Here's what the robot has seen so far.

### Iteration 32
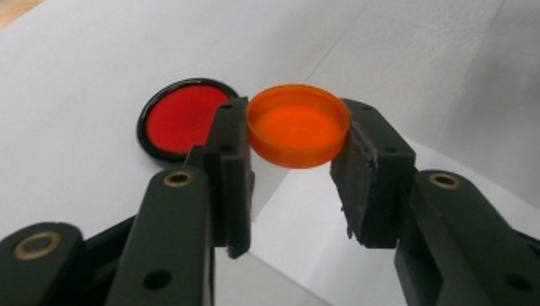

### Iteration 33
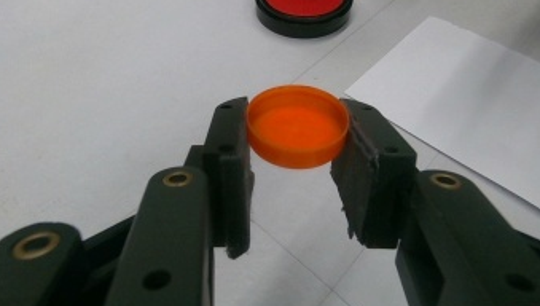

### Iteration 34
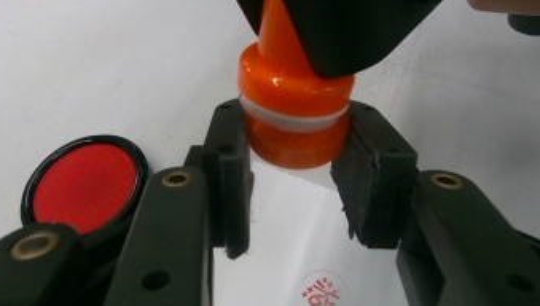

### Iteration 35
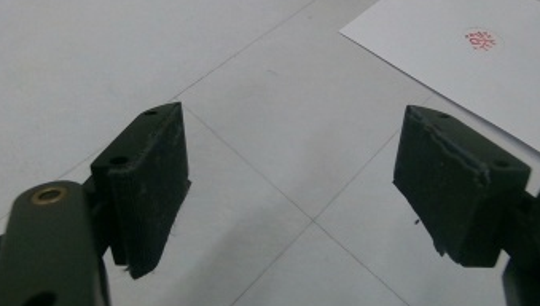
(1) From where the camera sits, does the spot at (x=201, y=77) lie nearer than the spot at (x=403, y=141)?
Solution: no
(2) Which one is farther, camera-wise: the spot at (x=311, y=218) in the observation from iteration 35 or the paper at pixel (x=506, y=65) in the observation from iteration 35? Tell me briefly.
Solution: The paper at pixel (x=506, y=65) in the observation from iteration 35 is deeper.
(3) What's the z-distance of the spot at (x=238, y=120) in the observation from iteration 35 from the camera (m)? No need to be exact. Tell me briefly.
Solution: I'd estimate 0.17 metres.
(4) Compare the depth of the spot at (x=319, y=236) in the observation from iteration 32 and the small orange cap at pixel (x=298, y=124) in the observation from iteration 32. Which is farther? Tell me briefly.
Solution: The spot at (x=319, y=236) in the observation from iteration 32, by depth.
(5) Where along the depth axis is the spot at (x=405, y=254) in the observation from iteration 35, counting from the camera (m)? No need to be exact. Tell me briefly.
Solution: It's about 0.13 metres away.
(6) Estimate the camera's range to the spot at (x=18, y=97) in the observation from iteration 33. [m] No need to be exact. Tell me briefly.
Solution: Close to 0.21 metres.
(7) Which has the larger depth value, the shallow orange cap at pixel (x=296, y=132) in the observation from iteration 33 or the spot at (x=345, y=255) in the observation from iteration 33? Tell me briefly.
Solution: The spot at (x=345, y=255) in the observation from iteration 33, it's more distant.
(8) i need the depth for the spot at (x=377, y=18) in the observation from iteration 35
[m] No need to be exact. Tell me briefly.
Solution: 0.21 metres from the camera.
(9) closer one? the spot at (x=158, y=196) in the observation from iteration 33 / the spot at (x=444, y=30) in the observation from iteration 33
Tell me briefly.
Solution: The spot at (x=158, y=196) in the observation from iteration 33.
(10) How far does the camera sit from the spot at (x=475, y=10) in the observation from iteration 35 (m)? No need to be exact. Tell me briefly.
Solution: The spot at (x=475, y=10) in the observation from iteration 35 sits about 0.21 metres away.
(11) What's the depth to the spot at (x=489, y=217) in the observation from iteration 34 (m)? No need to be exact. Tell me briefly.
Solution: Around 0.07 metres.
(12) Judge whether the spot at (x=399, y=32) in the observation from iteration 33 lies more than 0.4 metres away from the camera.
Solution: no
